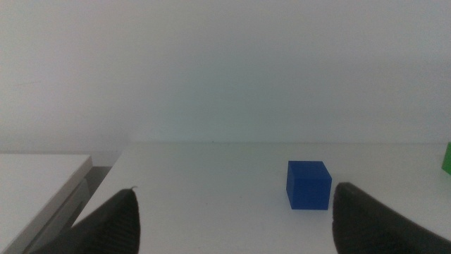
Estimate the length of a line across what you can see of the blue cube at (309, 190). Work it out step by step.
True size: about 6.9 cm
Endpoints: (309, 161), (309, 209)
Size in pixels = 209 - 161 = 48 px
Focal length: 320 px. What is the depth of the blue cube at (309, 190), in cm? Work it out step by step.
Distance from the camera = focal length * true size / size in pixels = 320 * 6.9 / 48 = 46.0 cm
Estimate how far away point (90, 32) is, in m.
0.575
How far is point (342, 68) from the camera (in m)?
0.600
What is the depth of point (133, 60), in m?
0.594
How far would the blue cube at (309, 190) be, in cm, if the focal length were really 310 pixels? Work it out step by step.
Distance from the camera = focal length * true size / size in pixels = 310 * 6.9 / 48 = 44.6 cm
